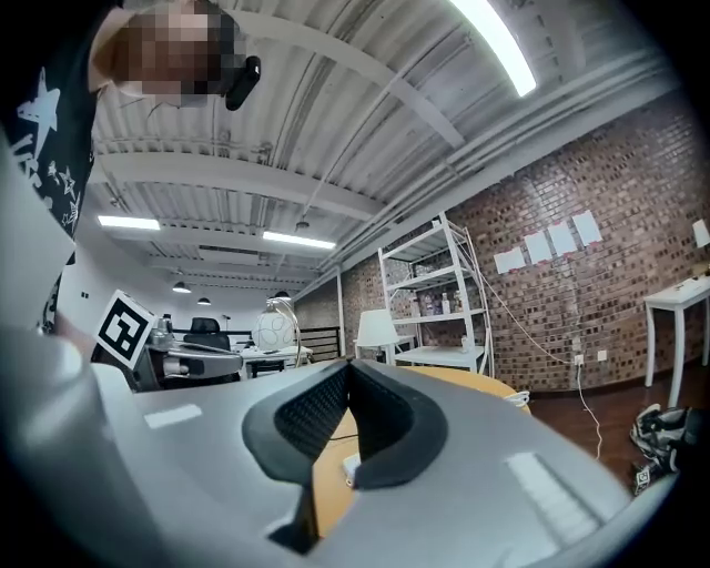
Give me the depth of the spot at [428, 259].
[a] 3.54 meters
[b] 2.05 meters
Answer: b
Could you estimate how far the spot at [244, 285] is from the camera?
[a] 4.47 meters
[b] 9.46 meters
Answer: a
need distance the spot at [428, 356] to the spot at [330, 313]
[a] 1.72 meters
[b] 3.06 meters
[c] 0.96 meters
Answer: b
